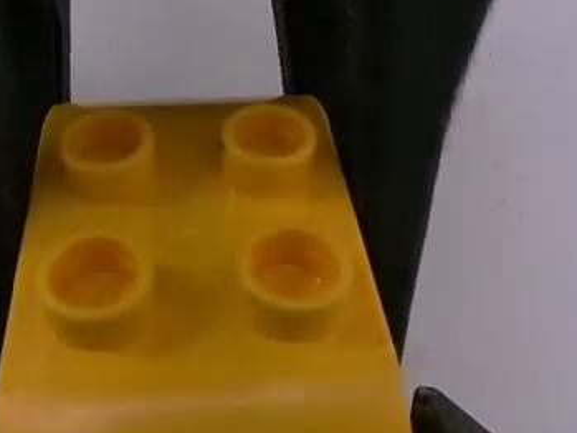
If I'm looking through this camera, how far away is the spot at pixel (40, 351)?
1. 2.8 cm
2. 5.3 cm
2.
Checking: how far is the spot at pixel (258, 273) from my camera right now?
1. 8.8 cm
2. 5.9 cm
2.
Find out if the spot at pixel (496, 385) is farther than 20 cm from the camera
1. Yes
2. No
2.
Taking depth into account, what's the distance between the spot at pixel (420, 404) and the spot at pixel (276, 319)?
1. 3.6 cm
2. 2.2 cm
1.
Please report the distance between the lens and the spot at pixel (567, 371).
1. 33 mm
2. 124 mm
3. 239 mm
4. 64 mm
2.
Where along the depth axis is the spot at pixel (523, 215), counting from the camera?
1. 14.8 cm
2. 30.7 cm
1.
